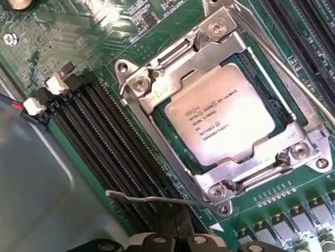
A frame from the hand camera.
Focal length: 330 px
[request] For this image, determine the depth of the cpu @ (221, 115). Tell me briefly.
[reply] Maybe 0.160 m.
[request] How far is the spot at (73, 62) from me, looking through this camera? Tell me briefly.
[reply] Roughly 0.178 m.
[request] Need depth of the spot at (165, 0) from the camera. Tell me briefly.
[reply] 0.157 m or so.
